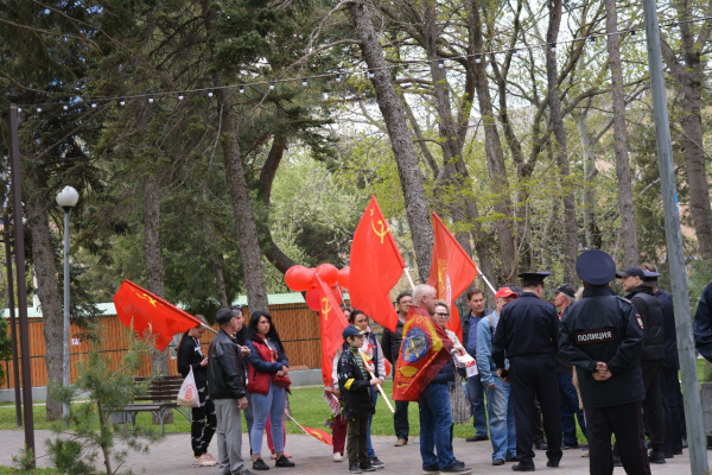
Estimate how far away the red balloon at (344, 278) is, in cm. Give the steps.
Endpoints: (346, 266), (345, 289)
Physical size ≈ 38.4 cm
Apparent size = sqrt((346 - 345)^2 + (289 - 266)^2) = 23 px
Focal length ≈ 890 px
Depth = focal length * physical size / apparent size = 890 * 38.4 / 23 = 1485.9 cm
